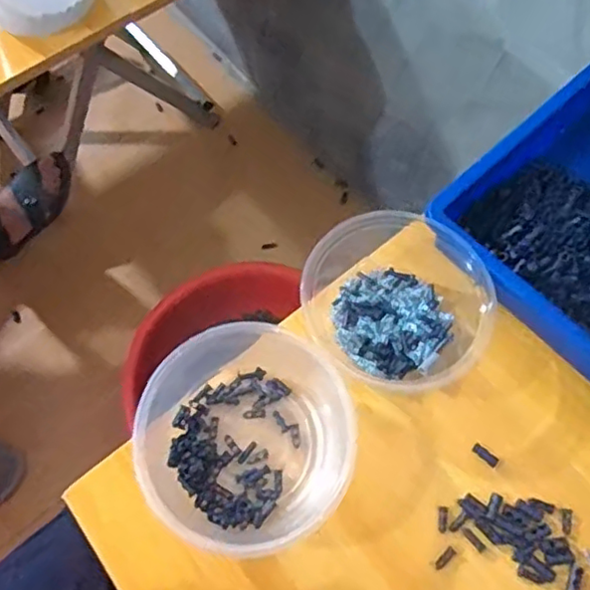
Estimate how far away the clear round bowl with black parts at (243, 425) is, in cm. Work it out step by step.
Opposite edges: (248, 321), (248, 558)
Actual size ≈ 16.6 cm
Size in pixels = 558 - 321 = 237 px
Focal length ≈ 620 px
Depth = focal length · actual size / size in pixels = 620 · 16.6 / 237 = 43.4 cm
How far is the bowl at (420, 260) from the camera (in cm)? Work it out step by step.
Opposite edges: (301, 302), (497, 302)
Actual size ≈ 14.9 cm
Size in pixels = 497 - 301 = 196 px
Depth = focal length · actual size / size in pixels = 620 · 14.9 / 196 = 47.1 cm
